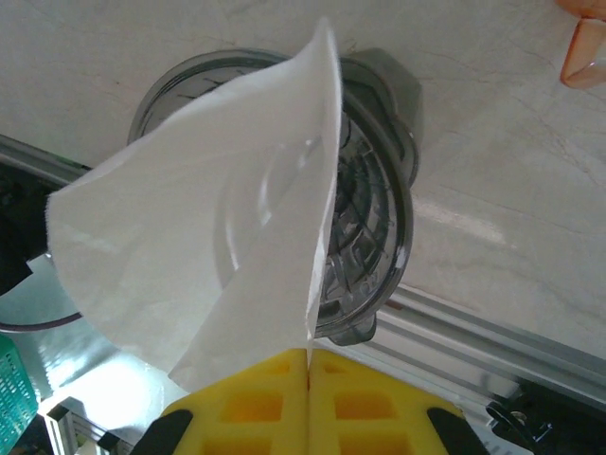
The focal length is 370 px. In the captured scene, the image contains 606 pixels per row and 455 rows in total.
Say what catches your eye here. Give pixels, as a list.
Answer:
- grey ribbed dripper (374, 218)
- white coffee filter (218, 256)

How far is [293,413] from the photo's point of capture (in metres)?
0.062

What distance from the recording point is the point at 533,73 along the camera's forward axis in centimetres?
22.1

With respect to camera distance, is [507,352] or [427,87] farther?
[507,352]

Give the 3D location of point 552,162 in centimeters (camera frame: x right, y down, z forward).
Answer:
(16.4, -4.3, 23.8)

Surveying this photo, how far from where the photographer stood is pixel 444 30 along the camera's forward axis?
0.226 metres

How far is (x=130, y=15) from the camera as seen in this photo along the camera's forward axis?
29.3 cm

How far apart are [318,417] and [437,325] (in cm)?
29.5

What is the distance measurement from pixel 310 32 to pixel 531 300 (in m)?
0.259

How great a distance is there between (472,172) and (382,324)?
0.527 ft

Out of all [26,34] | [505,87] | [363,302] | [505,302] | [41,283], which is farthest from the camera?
[41,283]

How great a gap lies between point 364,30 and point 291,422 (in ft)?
0.810

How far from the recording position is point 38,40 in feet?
1.101

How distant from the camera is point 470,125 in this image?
24.6 cm

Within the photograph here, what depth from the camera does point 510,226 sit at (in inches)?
10.45

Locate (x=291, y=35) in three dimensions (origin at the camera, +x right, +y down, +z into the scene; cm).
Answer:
(-0.5, -13.5, 25.9)

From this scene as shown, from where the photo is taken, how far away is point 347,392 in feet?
0.231

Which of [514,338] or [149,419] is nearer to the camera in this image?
[514,338]
